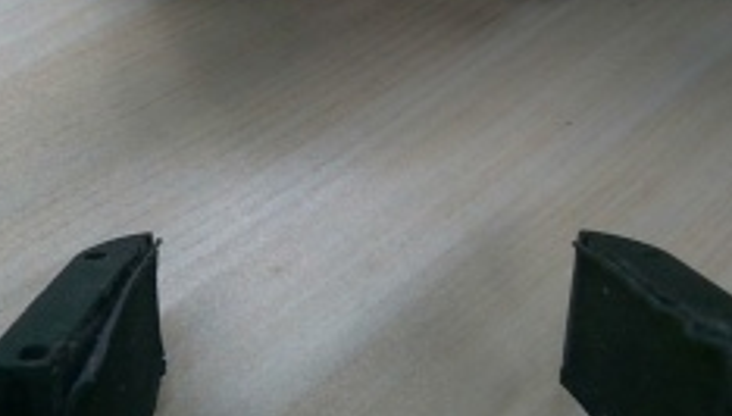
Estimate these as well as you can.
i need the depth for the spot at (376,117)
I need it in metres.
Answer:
0.137 m
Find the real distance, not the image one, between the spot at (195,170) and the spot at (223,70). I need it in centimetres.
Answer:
2.3 cm
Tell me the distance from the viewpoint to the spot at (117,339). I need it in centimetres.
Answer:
7.3 cm
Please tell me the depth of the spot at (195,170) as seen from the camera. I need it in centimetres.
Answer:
12.5 cm
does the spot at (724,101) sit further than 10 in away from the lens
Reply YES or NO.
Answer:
NO
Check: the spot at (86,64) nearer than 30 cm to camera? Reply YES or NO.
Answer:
YES
